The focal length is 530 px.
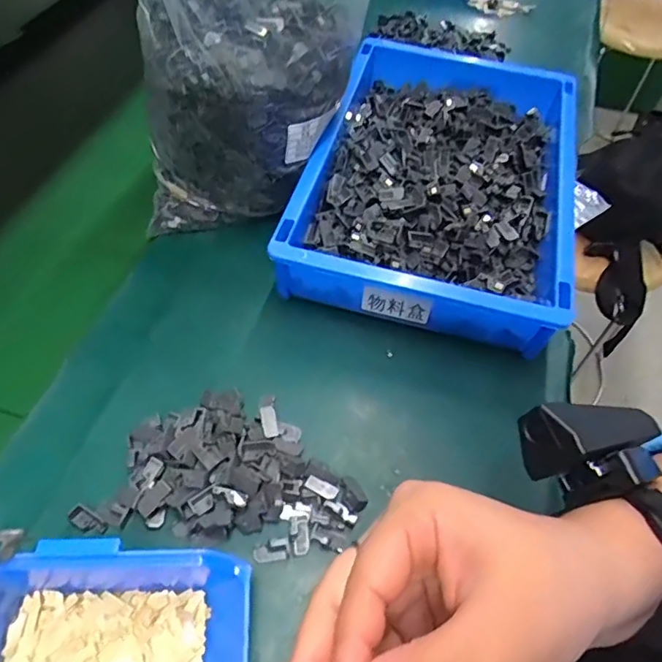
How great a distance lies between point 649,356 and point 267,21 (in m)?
1.250

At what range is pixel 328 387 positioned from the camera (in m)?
0.394

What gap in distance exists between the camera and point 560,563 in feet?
0.632

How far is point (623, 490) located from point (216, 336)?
11.23 inches

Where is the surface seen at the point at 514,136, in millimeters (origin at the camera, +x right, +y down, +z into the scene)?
(170, -181, 497)

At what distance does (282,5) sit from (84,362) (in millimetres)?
306

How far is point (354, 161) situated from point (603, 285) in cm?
58.5

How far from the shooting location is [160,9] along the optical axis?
0.347 metres

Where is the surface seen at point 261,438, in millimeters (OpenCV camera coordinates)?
(-45, 69, 346)

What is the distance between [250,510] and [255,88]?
10.73 inches

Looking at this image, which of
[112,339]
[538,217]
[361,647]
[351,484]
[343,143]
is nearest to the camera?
[361,647]

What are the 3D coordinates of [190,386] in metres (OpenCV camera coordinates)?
(-0.102, 0.040, 0.386)

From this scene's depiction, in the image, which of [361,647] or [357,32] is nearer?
[361,647]

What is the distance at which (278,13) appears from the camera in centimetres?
40.3

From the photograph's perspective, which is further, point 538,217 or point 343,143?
point 343,143

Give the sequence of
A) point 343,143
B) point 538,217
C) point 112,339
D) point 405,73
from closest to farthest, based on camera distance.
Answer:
point 112,339, point 538,217, point 343,143, point 405,73

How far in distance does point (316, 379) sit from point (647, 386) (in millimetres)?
1187

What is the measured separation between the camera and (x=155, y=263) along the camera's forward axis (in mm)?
435

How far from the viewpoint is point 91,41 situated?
64.1 cm

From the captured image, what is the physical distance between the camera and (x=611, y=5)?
959 millimetres

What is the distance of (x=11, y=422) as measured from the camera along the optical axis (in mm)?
369

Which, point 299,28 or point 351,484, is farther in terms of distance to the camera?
point 299,28

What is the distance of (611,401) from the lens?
1334mm
